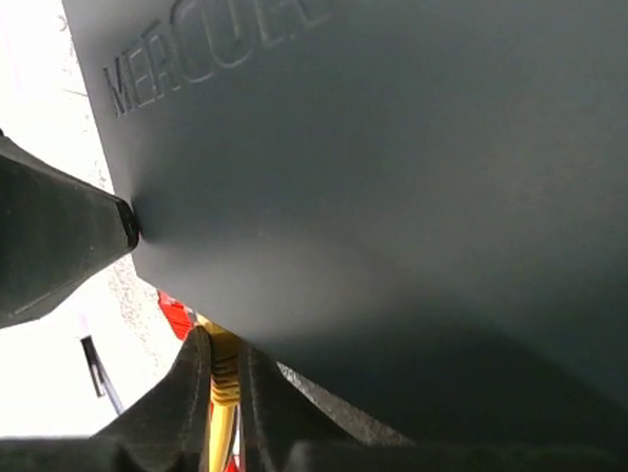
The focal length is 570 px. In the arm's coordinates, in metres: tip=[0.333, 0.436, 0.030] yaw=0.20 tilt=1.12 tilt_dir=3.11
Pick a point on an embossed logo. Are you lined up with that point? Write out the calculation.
Embossed logo: at (181, 55)
Where the gripper would land, going straight down: (228, 342)
Offset right in the image: about -0.001 m
Offset up in the image: about 0.076 m
Image right, in the arm's axes = (cos(yaw), sin(yaw)) = (cos(0.20), sin(0.20)) = (0.980, 0.199)
Image up, in the arm's axes = (-sin(yaw), cos(yaw)) = (-0.199, 0.980)
Move = offset right * image right + offset up * image up = -0.001 * (0.980, 0.199) + 0.076 * (-0.199, 0.980) = (-0.016, 0.074) m
Goal = tip + move = (0.333, 0.436) + (-0.016, 0.074) = (0.317, 0.510) m
Length of the move = sqrt((-0.016)^2 + 0.074^2) = 0.076 m
Lined up (within 0.02 m)? 0.076 >= 0.02, so no
